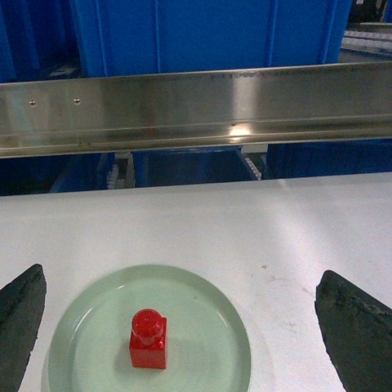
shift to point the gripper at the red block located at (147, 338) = 13 mm left, then 163 mm down
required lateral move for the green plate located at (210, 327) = Right
